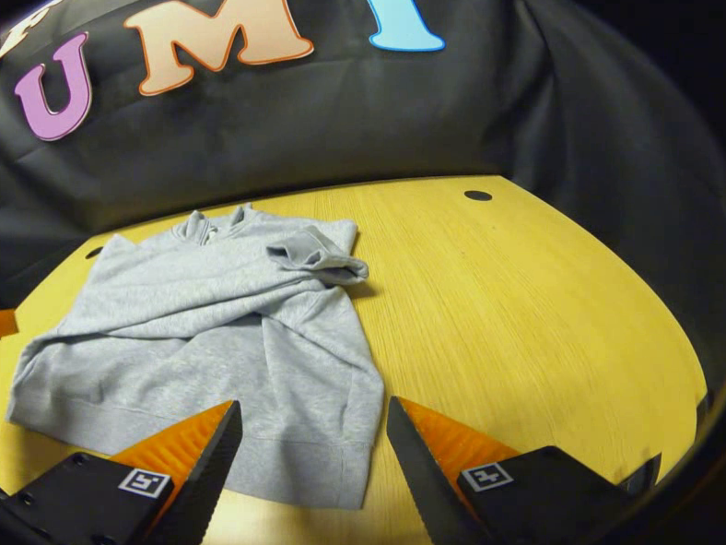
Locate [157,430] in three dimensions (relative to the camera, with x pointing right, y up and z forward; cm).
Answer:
(-16.1, -14.7, 16.3)

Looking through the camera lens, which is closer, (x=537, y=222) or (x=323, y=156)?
(x=537, y=222)

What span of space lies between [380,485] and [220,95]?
702 millimetres

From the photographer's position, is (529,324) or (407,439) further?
(529,324)

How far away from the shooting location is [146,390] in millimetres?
192

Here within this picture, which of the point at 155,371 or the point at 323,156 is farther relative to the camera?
the point at 323,156

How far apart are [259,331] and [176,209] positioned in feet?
1.608

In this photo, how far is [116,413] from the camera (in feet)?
0.550

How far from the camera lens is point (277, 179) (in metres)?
0.567

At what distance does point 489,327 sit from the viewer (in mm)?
257

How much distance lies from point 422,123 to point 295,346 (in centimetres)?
55.3

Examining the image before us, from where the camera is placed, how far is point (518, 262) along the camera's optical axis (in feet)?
1.108

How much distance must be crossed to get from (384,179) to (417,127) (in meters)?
0.151

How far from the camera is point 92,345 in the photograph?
23.0 centimetres

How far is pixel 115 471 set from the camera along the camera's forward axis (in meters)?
0.046

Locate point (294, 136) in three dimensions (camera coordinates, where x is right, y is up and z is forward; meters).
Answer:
(-0.126, 0.311, 0.526)

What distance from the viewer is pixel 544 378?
202mm

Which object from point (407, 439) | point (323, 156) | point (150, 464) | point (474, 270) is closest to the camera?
point (150, 464)

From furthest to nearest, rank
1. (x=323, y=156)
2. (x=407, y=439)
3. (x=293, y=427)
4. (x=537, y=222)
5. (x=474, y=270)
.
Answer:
(x=323, y=156), (x=537, y=222), (x=474, y=270), (x=293, y=427), (x=407, y=439)

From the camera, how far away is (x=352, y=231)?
0.400 metres

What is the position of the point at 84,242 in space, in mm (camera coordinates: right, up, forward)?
(-725, 106, 517)

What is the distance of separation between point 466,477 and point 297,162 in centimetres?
60.9

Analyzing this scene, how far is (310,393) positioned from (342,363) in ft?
0.130
